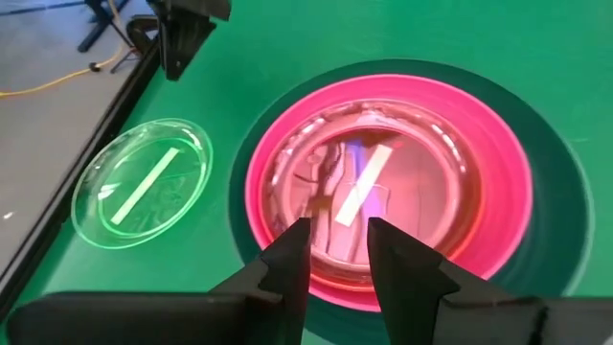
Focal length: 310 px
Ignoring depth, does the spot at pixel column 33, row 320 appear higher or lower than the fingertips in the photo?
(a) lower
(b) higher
a
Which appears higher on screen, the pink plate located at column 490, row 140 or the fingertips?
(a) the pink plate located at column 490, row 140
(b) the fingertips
a
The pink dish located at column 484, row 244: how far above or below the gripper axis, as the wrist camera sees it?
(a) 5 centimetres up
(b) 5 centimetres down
b
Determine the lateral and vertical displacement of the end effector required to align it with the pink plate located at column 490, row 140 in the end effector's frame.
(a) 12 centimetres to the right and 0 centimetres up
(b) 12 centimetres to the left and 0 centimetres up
a
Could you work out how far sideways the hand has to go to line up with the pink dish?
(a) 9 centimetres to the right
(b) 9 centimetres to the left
a
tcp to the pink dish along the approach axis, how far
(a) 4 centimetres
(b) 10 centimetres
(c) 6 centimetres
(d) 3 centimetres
c
